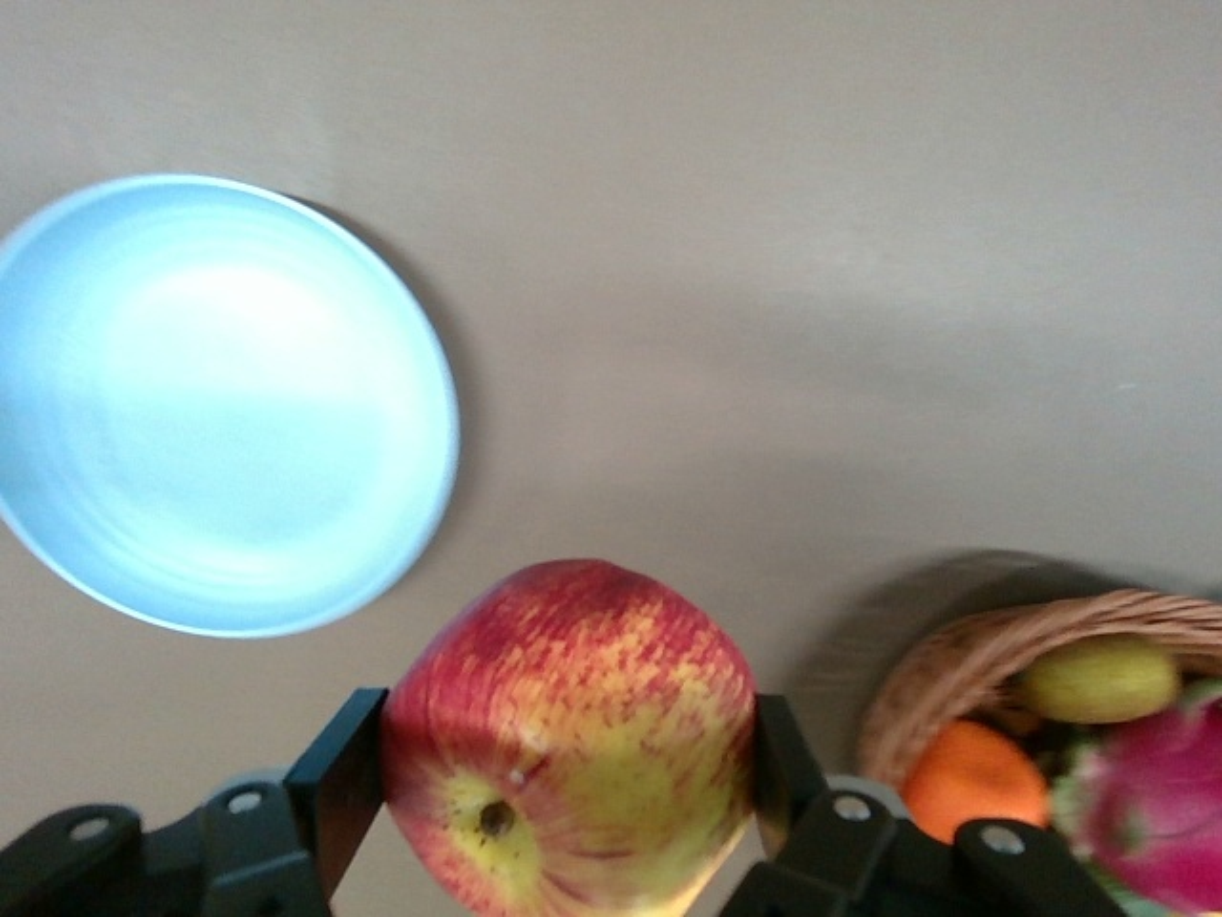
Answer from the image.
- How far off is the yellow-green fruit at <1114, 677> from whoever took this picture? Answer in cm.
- about 35 cm
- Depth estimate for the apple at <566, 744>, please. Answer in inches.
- about 5 in
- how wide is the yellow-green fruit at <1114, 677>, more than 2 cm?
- yep
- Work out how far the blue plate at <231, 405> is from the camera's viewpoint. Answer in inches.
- about 13 in
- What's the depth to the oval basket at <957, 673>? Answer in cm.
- about 34 cm
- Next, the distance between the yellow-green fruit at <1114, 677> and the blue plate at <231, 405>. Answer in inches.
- about 17 in
